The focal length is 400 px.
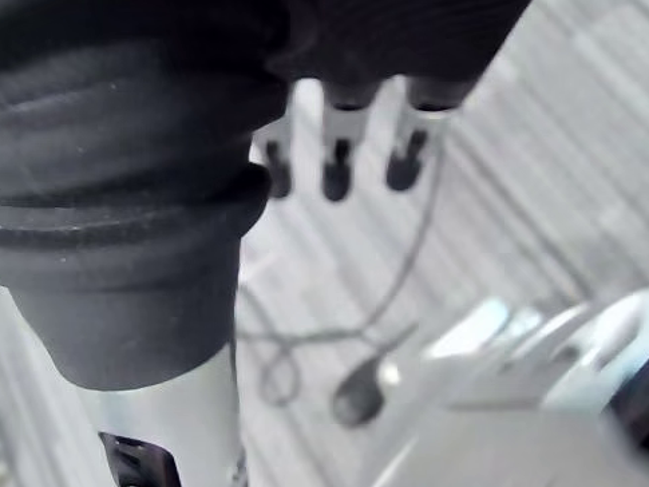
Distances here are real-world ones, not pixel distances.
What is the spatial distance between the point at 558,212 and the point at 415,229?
0.634 feet

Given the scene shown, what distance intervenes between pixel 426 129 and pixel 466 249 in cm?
46.2

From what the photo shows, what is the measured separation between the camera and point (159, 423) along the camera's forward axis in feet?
0.211

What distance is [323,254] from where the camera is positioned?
64.0 cm

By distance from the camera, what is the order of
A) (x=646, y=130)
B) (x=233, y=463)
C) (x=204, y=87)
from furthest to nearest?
1. (x=646, y=130)
2. (x=233, y=463)
3. (x=204, y=87)

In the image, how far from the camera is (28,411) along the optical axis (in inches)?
29.87

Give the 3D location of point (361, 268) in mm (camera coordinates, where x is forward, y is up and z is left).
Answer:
(620, -39, -57)

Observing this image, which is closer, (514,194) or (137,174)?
(137,174)

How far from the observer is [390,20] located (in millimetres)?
71

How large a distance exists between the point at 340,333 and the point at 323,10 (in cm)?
58.1

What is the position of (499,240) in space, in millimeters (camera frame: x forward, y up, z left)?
(574, 4, -247)

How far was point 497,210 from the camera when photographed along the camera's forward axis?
0.582 m

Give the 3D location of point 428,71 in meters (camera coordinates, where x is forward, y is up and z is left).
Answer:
(0.095, 0.040, -0.024)

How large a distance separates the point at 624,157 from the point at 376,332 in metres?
0.415

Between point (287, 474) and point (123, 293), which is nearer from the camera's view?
point (123, 293)

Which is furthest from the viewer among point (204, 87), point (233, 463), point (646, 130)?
point (646, 130)

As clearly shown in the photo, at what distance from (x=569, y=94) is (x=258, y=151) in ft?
1.974

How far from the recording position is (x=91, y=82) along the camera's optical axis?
4.2 centimetres

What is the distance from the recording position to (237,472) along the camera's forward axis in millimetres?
80

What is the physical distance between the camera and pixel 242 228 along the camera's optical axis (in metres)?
0.061

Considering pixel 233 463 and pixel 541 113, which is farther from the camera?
pixel 541 113

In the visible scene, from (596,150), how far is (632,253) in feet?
0.483

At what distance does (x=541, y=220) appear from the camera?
22.22 inches
